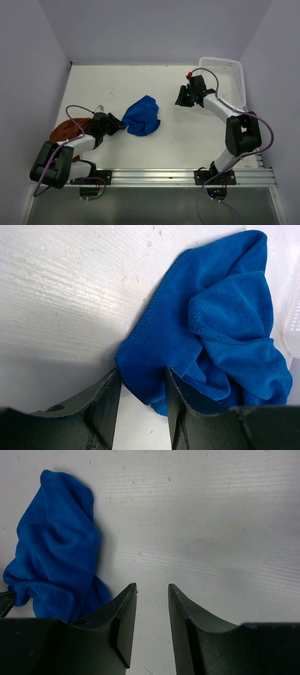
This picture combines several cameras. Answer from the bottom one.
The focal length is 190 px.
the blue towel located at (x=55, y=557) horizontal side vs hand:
left
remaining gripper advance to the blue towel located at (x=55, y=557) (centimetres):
7.6
